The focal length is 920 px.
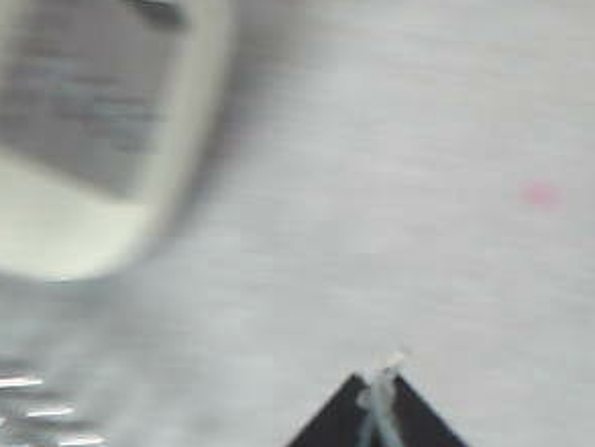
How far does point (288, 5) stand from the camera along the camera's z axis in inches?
15.78

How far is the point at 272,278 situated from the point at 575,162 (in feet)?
0.434

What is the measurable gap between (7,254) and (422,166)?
16.1 centimetres

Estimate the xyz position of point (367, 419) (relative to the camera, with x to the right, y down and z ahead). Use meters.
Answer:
(0.009, 0.024, 0.112)

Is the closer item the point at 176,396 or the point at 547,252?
the point at 547,252

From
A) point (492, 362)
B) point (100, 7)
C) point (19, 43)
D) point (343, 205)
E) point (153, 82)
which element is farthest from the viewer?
point (343, 205)

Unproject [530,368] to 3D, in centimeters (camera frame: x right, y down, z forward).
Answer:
(9.0, 5.6, 34.9)

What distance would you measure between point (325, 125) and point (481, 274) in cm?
9.1

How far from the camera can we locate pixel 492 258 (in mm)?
360

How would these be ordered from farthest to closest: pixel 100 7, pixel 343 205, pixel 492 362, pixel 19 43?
pixel 343 205 → pixel 492 362 → pixel 100 7 → pixel 19 43

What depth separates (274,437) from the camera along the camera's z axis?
37.1 cm

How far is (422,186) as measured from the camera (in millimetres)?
372

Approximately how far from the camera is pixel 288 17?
400 mm

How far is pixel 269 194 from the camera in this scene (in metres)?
0.389

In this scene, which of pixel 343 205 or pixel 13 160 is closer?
pixel 13 160

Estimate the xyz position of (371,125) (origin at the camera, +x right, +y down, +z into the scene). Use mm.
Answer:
(31, -41, 382)

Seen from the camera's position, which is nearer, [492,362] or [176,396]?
[492,362]

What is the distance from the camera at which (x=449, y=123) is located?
37.4 centimetres

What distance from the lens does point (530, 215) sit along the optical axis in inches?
14.13

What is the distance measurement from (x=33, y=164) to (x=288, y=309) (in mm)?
134

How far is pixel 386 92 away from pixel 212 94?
71mm

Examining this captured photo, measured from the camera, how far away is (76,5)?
0.891 ft

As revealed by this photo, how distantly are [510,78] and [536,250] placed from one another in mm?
72
